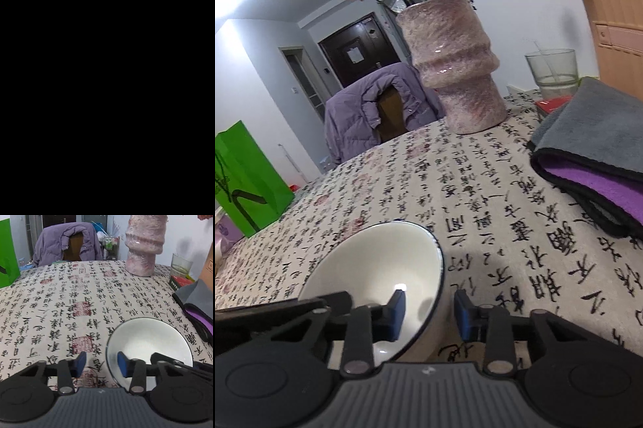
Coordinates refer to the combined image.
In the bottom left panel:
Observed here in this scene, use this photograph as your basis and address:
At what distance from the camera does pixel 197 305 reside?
0.742 feet

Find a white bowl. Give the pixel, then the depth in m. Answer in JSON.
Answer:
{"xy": [148, 339], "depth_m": 0.169}

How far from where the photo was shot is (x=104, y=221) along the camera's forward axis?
6.816 feet

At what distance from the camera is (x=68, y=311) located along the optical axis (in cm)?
26.1

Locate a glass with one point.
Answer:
[180, 265]

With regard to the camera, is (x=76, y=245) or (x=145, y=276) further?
(x=76, y=245)

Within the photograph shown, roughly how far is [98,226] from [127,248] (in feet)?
3.249

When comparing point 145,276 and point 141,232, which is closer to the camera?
point 141,232

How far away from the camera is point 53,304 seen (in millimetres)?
276

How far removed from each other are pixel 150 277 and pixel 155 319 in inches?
12.31

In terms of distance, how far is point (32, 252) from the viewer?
2696 mm

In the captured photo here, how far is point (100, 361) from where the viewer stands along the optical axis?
0.187m

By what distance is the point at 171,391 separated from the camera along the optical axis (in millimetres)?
52

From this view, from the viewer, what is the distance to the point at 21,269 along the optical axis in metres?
2.000

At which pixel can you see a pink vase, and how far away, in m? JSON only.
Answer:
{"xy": [144, 251], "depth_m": 0.333}

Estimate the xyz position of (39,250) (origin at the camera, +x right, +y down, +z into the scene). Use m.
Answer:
(-0.567, -0.615, 0.801)

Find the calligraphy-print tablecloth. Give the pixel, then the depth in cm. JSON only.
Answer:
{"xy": [70, 307], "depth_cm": 27.1}

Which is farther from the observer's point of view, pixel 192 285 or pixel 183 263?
pixel 183 263

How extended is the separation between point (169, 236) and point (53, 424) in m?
0.931

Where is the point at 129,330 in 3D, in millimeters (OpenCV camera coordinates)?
(32, 12, 166)

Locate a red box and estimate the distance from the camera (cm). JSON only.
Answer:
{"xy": [181, 282], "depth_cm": 34.5}

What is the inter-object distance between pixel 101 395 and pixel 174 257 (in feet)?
1.592
